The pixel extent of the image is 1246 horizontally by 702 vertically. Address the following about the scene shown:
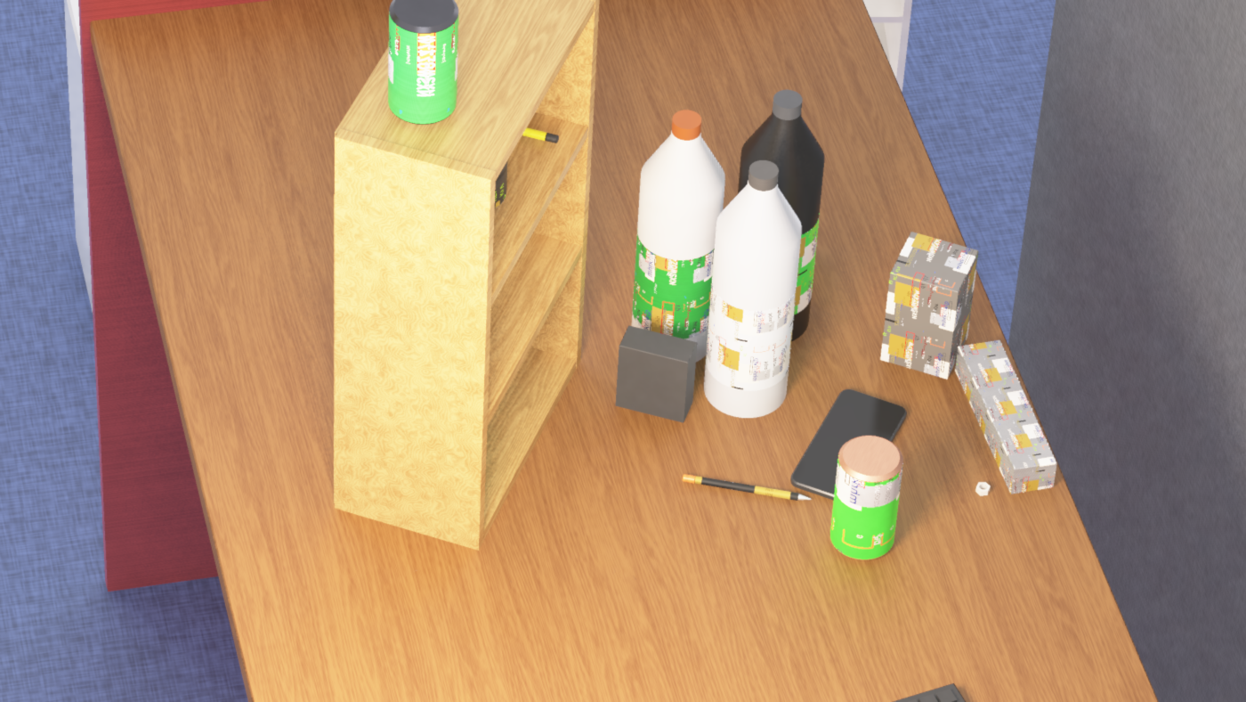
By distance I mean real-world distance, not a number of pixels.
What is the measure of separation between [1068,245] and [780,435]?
0.980 m

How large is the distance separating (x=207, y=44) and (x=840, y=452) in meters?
1.024

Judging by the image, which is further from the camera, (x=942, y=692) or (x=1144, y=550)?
(x=1144, y=550)

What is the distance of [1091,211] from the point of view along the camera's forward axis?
574.1 cm

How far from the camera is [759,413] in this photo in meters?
4.995

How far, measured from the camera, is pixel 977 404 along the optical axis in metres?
4.997

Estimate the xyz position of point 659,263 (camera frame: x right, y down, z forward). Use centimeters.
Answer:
(3.9, -9.2, 495.0)

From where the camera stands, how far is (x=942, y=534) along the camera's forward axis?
4.884 metres

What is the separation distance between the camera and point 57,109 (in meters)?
6.747

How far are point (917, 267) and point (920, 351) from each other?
0.335ft

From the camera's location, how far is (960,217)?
6663 millimetres

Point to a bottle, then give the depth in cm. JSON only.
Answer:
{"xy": [677, 234], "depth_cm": 491.6}

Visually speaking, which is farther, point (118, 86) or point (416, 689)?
point (118, 86)

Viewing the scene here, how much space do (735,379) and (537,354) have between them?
0.224 meters

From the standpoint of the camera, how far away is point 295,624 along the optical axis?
475.4cm

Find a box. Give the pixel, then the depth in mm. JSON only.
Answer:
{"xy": [1006, 417], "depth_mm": 4960}

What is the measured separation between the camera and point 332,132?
529.7 cm

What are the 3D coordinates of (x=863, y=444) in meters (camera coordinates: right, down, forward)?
(0.245, 0.095, 4.801)
